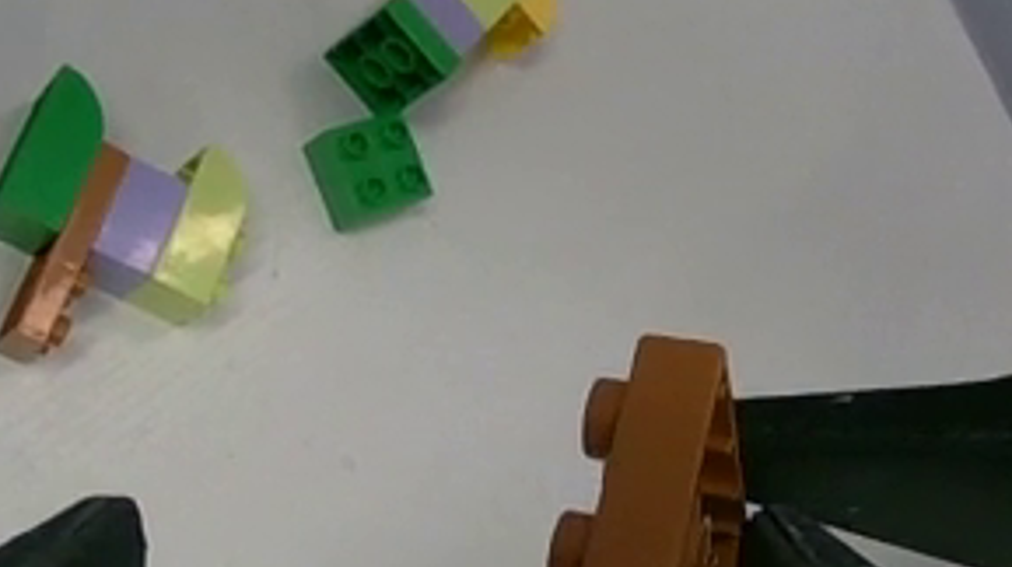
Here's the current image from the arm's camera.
Suppose the brown lego seen at column 646, row 565 is dragged straight away from the green brick seen at column 365, row 162. Which way does it move in the camera's view, left or right?
Options: right | left
Answer: right
If a flashlight at the green brick seen at column 365, row 162 were aimed straight at the brown lego seen at column 646, row 565, which way across the photo would its beam point, left or right?
Options: right | left
Answer: right
With view-space z negative in front of the camera, would the green brick seen at column 365, row 162 or the brown lego seen at column 646, row 565 have a z of smaller magnitude? Answer the brown lego seen at column 646, row 565 or the green brick seen at column 365, row 162.
Options: the green brick | the brown lego
Answer: the brown lego
Advising a photographer using on-camera flash on two matching objects: which risks being underexposed, the brown lego seen at column 646, row 565 or the green brick seen at column 365, row 162?
Options: the green brick | the brown lego
Answer: the green brick
